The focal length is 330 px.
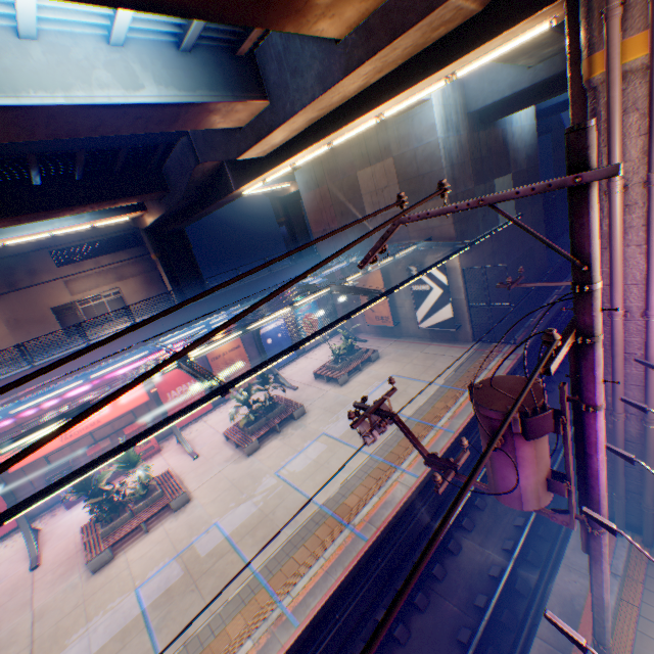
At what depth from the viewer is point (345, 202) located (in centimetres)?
2347

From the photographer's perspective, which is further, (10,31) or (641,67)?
(10,31)

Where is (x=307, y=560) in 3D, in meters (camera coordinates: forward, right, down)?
(10.52, -0.64, 7.51)

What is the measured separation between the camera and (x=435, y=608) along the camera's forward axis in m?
9.41

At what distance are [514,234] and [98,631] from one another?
3044cm

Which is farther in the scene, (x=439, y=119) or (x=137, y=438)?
(x=439, y=119)

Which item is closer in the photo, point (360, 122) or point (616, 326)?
point (616, 326)

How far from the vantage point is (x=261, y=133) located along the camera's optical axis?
38.3ft

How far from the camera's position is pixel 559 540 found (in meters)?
9.89

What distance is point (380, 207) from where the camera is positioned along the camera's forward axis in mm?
21578

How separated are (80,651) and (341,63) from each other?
60.4 feet

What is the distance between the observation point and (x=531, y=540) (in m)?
10.4

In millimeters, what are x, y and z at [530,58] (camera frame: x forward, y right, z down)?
(14984, 9342, -12292)

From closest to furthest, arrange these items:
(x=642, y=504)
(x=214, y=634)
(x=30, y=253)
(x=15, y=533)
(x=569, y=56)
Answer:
(x=569, y=56) → (x=642, y=504) → (x=214, y=634) → (x=15, y=533) → (x=30, y=253)

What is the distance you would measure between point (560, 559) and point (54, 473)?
70.2 ft

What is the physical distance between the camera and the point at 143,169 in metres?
18.3

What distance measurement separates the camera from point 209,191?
1891cm

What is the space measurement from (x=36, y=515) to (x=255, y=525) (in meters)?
13.0

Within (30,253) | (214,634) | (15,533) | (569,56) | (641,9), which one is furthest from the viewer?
(30,253)

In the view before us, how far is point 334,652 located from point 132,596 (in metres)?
7.10

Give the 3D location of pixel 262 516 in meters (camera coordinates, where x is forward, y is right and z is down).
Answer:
(12.68, -2.52, 7.35)

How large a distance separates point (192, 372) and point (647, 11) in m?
12.1

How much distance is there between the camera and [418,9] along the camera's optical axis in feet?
22.2
